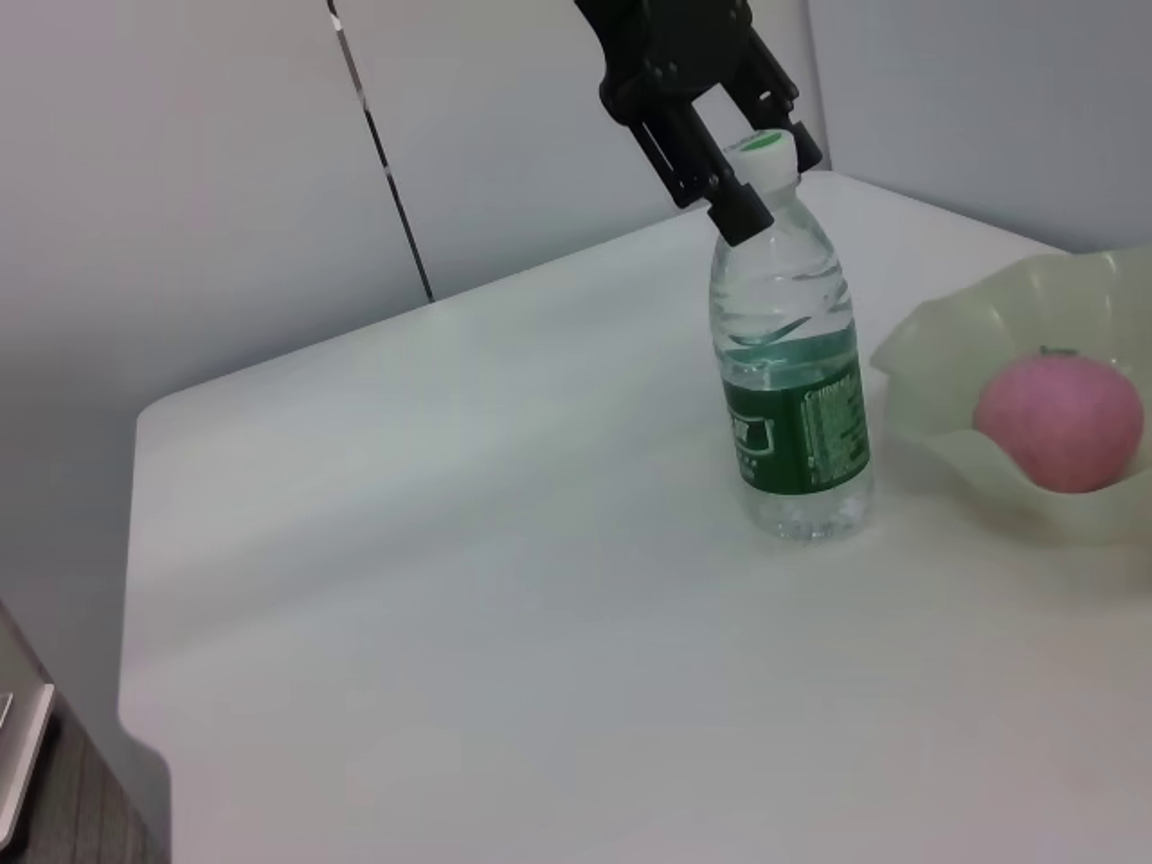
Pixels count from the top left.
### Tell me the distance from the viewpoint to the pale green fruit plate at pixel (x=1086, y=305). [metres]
Looks like 0.55 metres.

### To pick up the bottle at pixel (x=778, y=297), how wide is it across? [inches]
Something like 2 inches.

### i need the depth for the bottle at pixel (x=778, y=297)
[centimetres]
Estimated at 44 centimetres.

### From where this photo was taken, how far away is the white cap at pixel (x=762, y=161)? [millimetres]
Its depth is about 421 millimetres.

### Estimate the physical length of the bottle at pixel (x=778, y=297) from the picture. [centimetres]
Best guess, 18 centimetres.

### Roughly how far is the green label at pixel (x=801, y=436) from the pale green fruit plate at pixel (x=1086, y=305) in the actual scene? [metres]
My estimate is 0.19 metres.

